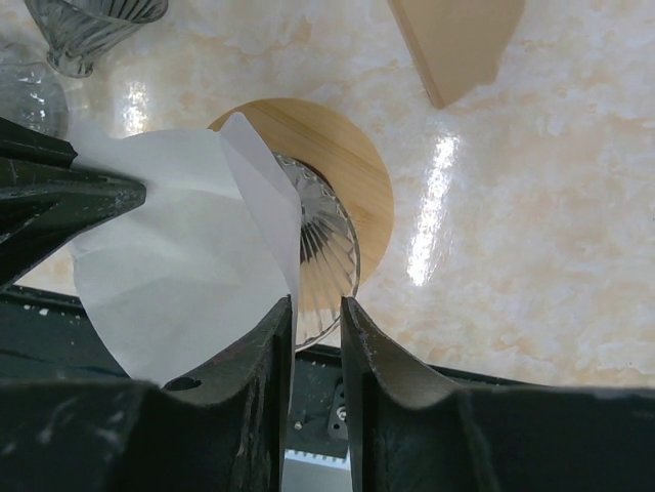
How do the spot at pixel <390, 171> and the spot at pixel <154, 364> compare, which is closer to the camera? spot at pixel <154, 364>
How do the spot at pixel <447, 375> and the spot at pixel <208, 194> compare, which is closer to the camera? spot at pixel <208, 194>
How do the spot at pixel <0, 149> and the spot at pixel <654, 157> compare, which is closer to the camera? spot at pixel <0, 149>
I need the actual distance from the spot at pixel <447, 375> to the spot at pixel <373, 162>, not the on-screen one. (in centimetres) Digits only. 28.2
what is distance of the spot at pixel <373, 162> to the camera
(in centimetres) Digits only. 21.0
